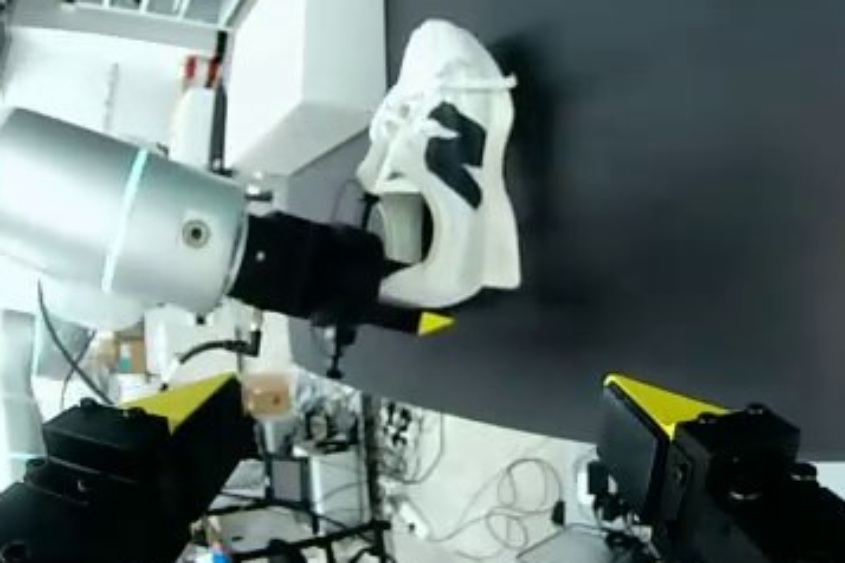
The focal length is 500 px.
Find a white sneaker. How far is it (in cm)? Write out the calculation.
Location: (439, 128)
Edges: (360, 166), (502, 162)
Apparent size = sqrt((502 - 360)^2 + (166 - 162)^2) = 142 px
True size ≈ 12.7 cm
Distance = focal length * true size / apparent size = 500 * 12.7 / 142 = 44.7 cm
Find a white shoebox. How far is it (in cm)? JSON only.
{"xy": [308, 50], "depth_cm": 65.3}
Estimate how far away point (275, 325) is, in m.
3.116
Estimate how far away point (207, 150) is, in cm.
175.7
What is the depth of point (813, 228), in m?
0.274
